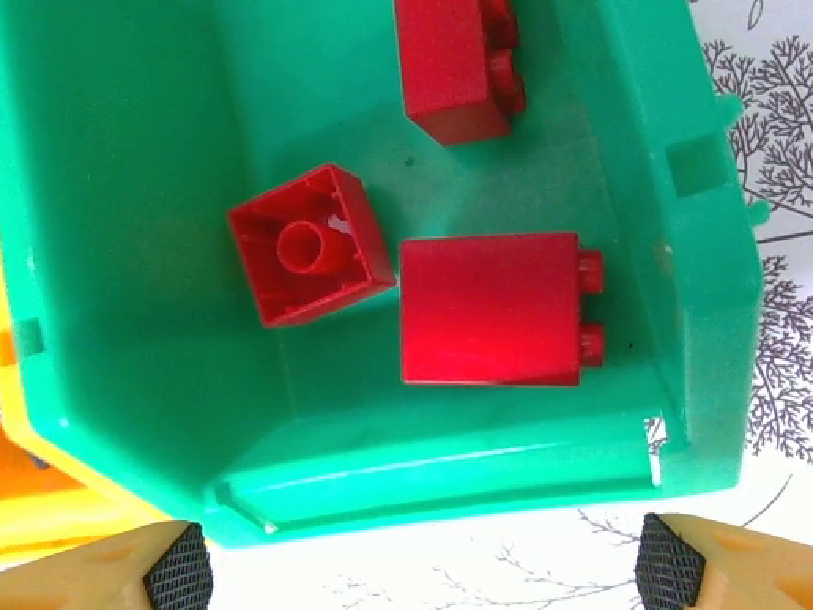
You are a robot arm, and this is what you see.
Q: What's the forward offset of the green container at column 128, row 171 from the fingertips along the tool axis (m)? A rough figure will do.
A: 0.07 meters
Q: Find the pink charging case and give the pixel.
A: Pink charging case not visible
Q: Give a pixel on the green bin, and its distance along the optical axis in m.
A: column 695, row 249, 0.08 meters
